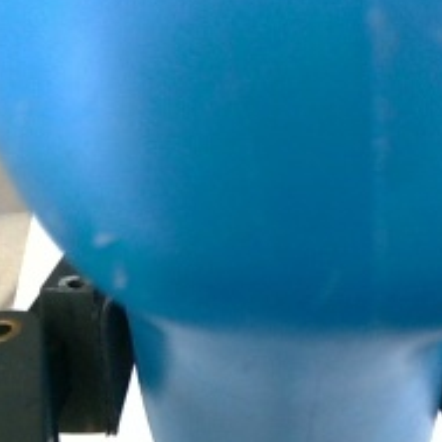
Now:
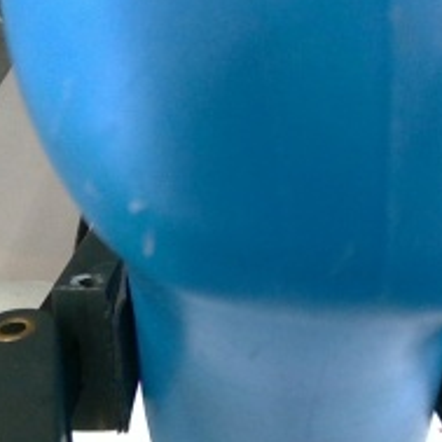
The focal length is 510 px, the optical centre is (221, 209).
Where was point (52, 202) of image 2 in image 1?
hidden
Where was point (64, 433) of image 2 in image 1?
on the gripper
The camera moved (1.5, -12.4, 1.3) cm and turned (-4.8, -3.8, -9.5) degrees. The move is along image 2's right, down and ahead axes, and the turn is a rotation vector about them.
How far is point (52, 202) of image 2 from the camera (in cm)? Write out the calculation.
In image 1: hidden, so can't triangulate
Depth ≈ 112.5 cm
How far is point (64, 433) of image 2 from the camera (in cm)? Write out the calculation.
In image 1: it moves with the camera, so can't triangulate
Depth ≈ 5.4 cm
